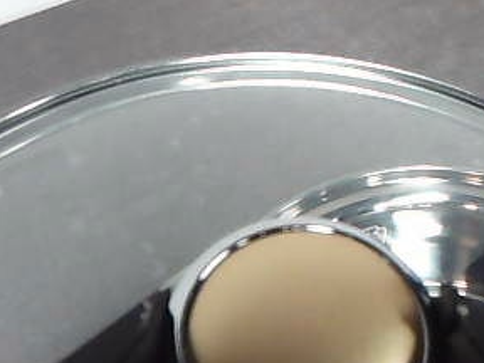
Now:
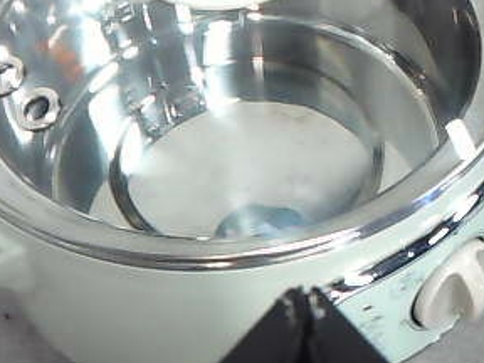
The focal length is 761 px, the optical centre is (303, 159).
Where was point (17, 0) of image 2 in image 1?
hidden
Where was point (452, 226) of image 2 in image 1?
out of view
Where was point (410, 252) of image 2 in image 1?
out of view
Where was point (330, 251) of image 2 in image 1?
out of view
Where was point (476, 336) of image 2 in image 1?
out of view
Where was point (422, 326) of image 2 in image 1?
out of view
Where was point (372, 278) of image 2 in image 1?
out of view
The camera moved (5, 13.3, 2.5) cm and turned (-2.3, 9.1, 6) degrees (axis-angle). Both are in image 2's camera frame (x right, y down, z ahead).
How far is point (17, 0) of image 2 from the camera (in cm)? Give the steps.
In image 1: hidden, so can't triangulate
Depth by eye ≈ 33.0 cm
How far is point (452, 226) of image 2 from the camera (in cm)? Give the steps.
In image 1: out of view, so can't triangulate
Depth by eye ≈ 26.4 cm
